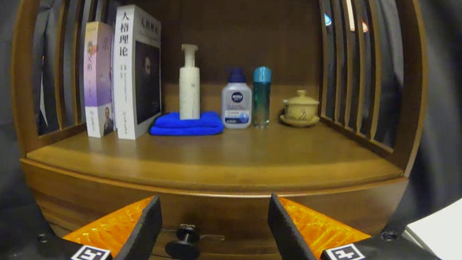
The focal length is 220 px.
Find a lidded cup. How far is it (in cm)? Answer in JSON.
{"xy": [301, 108], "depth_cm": 45.2}
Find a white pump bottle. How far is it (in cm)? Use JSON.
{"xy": [189, 85], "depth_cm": 46.0}
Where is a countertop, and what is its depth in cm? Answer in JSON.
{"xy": [213, 160], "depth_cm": 29.5}
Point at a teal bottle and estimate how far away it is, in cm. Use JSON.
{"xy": [261, 95], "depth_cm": 46.0}
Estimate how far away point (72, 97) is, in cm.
38.3
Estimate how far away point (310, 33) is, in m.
0.519
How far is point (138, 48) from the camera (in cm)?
38.1
